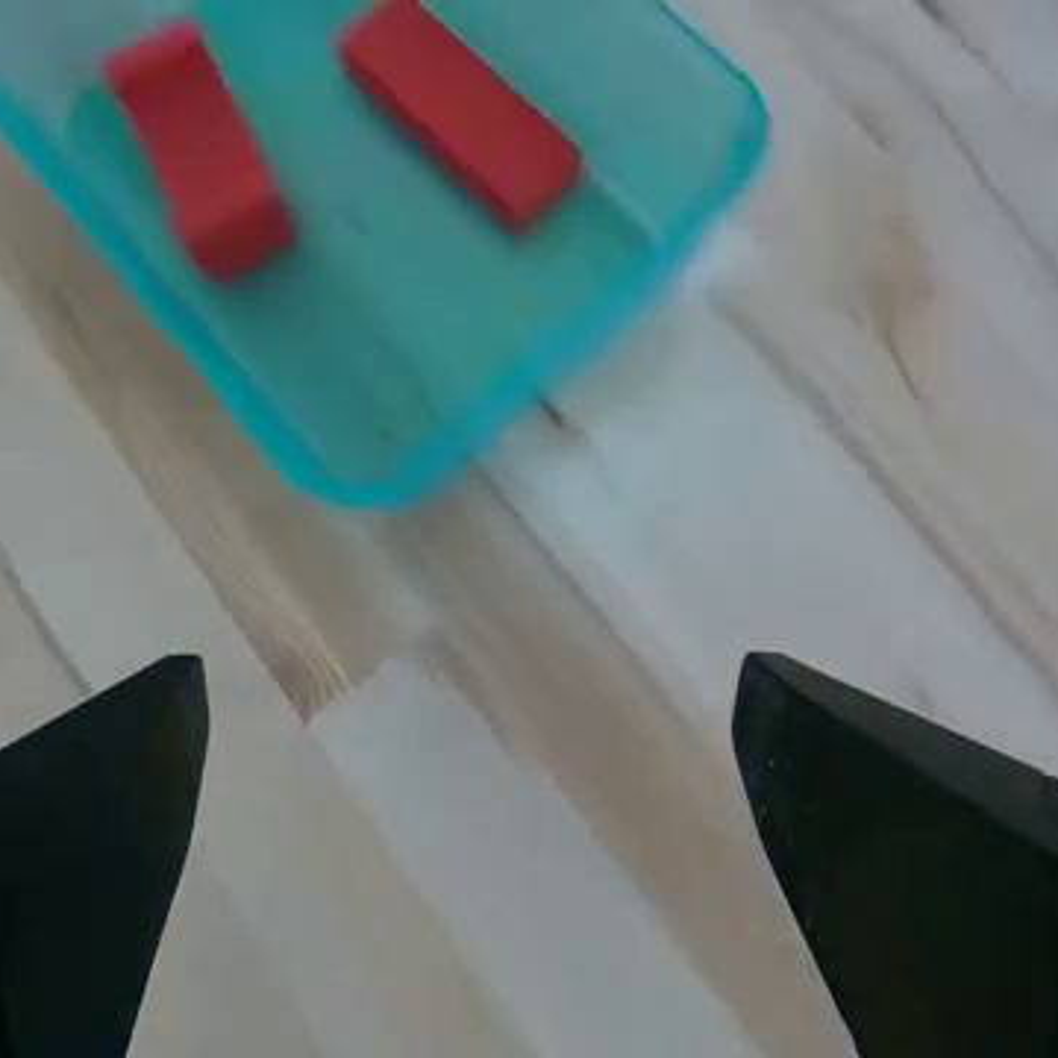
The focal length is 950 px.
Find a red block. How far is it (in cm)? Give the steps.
Pixel: (462, 113)
Edge pixels: (425, 145), (494, 72)
Size in the image = √((494 - 425)² + (145 - 72)²) = 100 px
Actual size ≈ 2.6 cm
Distance = focal length · actual size / size in the image = 950 · 2.6 / 100 = 24.7 cm
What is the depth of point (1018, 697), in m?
0.23
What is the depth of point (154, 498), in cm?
26.7
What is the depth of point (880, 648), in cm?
23.7
